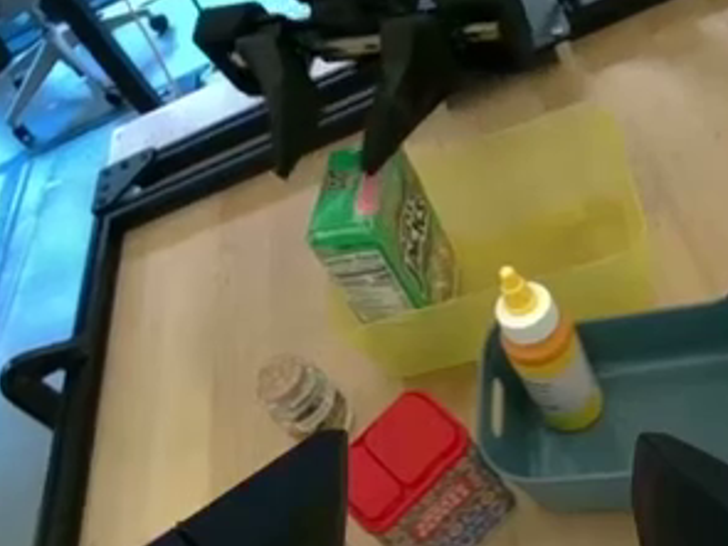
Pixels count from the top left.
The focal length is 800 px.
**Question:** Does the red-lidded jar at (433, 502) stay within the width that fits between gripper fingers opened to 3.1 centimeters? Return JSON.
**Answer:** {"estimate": false}

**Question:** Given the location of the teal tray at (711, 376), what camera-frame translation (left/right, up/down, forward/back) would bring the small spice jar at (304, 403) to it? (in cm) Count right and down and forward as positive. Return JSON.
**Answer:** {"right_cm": 22.1, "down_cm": -1.8, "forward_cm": -4.4}

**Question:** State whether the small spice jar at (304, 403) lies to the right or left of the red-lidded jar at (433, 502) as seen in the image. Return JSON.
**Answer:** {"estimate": "left"}

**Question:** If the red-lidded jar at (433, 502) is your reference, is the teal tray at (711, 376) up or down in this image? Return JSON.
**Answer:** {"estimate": "up"}

